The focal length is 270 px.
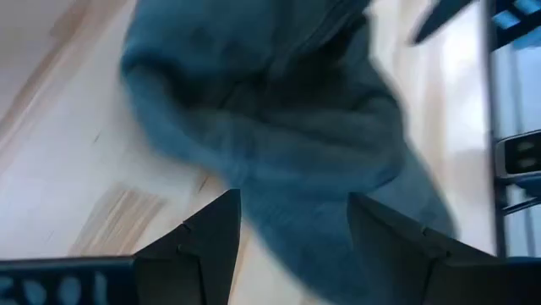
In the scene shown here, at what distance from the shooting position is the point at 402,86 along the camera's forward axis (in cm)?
26.5

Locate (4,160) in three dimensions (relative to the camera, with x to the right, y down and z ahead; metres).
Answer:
(-0.133, 0.003, 0.134)

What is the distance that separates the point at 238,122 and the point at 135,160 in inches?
2.51

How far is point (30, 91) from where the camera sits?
146 millimetres

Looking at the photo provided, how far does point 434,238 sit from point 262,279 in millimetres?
121

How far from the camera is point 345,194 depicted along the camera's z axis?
0.182m

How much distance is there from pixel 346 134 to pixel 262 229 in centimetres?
8.7

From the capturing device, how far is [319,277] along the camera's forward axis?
0.171 meters

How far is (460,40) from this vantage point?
0.332m

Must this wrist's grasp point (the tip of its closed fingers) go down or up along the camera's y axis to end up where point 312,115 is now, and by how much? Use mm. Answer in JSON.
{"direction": "up", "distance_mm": 47}

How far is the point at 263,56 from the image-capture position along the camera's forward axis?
0.184 meters

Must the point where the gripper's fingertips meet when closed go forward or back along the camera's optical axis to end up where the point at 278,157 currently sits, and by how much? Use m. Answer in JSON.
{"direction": "forward", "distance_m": 0.061}

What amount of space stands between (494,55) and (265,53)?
348mm

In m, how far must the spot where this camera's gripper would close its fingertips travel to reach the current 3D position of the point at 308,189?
0.067

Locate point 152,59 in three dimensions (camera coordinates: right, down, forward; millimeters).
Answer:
(-68, -54, 154)

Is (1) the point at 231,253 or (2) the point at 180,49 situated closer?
(1) the point at 231,253

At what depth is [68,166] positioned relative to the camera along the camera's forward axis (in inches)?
5.64

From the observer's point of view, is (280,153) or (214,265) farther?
(280,153)

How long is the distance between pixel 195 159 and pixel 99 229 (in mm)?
61

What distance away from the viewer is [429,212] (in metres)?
0.219

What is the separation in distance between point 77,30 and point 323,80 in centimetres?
16.3

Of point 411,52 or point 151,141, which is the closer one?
point 151,141

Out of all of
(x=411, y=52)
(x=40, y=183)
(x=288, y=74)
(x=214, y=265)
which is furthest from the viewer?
(x=411, y=52)

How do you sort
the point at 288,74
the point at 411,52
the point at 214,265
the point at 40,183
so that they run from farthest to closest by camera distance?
1. the point at 411,52
2. the point at 288,74
3. the point at 40,183
4. the point at 214,265

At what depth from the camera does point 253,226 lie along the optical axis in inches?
6.64

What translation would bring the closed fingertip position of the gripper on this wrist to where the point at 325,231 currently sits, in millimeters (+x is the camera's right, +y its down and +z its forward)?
(23, 30, 65)

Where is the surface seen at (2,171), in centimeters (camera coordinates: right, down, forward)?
(-13.2, 0.8, 13.3)
